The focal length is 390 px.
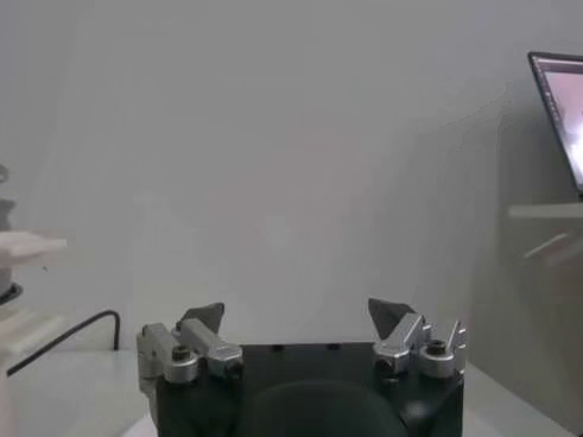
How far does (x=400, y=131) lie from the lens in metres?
0.64

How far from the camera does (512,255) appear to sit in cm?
65.5

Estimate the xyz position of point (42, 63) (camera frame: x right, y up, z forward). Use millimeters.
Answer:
(-389, 241, 605)

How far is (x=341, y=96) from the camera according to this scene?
631mm

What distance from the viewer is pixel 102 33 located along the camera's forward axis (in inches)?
24.12

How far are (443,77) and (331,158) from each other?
23.0 cm

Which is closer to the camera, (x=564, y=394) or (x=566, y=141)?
(x=566, y=141)

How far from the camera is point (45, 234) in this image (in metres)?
0.60

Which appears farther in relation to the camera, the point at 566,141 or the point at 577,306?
the point at 577,306

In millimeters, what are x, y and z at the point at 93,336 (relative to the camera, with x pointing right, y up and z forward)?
(-308, -183, 597)

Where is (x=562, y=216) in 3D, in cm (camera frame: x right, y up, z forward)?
(33.7, 0.2, 48.6)

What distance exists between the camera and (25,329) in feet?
0.84

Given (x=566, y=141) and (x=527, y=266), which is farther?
(x=527, y=266)

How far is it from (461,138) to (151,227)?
0.52 m

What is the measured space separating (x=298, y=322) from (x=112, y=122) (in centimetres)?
43.3

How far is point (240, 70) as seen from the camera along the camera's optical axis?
0.62 m

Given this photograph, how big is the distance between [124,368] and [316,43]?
56.3 centimetres

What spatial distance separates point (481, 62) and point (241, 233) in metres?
0.49

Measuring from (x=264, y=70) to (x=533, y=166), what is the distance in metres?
0.48

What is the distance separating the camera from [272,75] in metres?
0.63

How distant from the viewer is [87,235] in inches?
23.64
